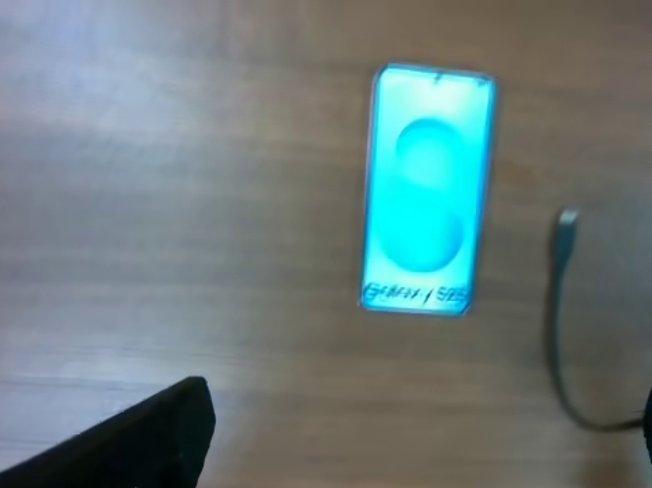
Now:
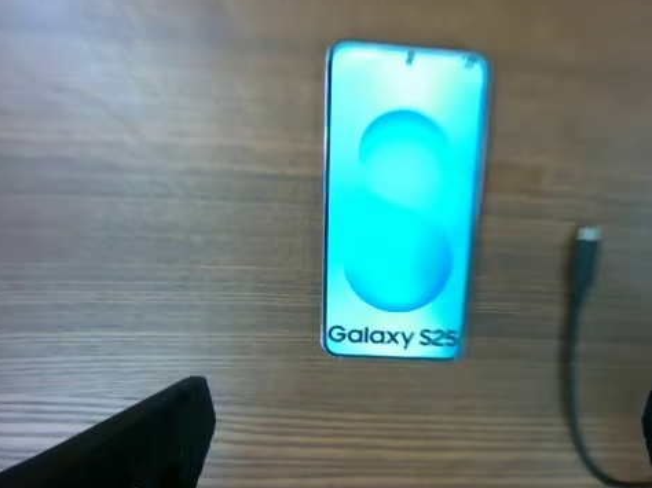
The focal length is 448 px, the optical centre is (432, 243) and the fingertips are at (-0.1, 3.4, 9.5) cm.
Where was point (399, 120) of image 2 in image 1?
[426, 126]
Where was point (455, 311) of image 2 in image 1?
[465, 273]
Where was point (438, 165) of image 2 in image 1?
[454, 161]
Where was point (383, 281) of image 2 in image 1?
[410, 247]
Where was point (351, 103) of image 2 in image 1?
[390, 112]
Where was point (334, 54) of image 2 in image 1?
[382, 75]
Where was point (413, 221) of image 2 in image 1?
[435, 202]
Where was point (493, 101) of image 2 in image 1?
[497, 113]
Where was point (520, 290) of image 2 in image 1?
[514, 262]
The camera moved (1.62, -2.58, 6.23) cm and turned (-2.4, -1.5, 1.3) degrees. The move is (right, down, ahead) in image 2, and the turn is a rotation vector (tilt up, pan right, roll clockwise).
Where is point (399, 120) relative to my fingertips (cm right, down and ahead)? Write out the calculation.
Same point in image 1: (426, 126)
Lens distortion: small
With the camera's turn undone = (426, 126) rotated by (2.4, 1.5, -1.3) degrees = (435, 106)
Parallax in x = 435 - 399 = 36 px
Pixels from centre = 435 - 432 = 3 px
Depth = (focal length × move right - pixels from centre × move ahead) / parallax = (448 × 1.62 - 3 × 6.23) / 36 = (725.76 - 18.69) / 36 = 707.07 / 36 = 19.6 cm
Right of the camera = (x - centre x) × depth / focal length = (399 - 432) × 19.6 / 448 = -1.4 cm
Down from the camera = (y - centre y) × depth / focal length = (120 - 243) × 19.6 / 448 = -5.4 cm
From the fingertips = (right, down, depth) - fingertips = (-1.4, -5.4, 19.6) - (-0.1, 3.4, 9.5) = (-1.3, -8.8, 10.1) cm
Between the fingers? no
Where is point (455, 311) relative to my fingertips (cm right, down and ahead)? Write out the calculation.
Same point in image 1: (465, 273)
Lens distortion: small
With the camera's turn undone = (465, 273) rotated by (2.4, 1.5, -1.3) degrees = (477, 253)
Parallax in y = 253 - 311 = -58 px
Pixels from centre = 253 - 243 = 10 px
Depth = (focal length × move down - pixels from centre × move ahead) / parallax = (448 × (-2.58) - 10 × 6.23) / (-58) = (-1155.84 - 62.3) / (-58) = -1218.14 / (-58) = 21.0 cm
Right of the camera = (x - centre x) × depth / focal length = (455 - 432) × 21.0 / 448 = 1.1 cm
Down from the camera = (y - centre y) × depth / focal length = (311 - 243) × 21.0 / 448 = 3.2 cm
From the fingertips = (right, down, depth) - fingertips = (1.1, 3.2, 21.0) - (-0.1, 3.4, 9.5) = (1.2, -0.2, 11.5) cm
Between the fingers? no
